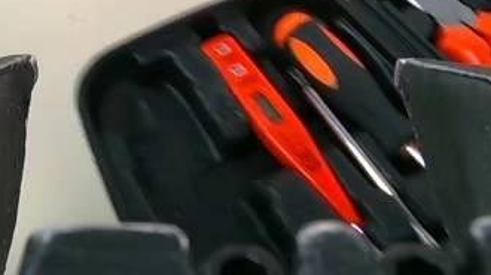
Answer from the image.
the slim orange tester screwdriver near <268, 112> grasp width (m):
0.019
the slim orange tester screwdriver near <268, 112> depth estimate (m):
0.253
